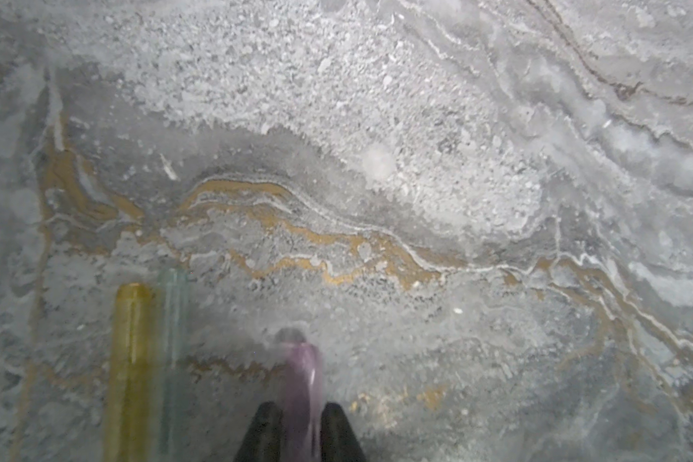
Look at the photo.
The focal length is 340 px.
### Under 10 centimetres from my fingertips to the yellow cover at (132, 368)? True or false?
true

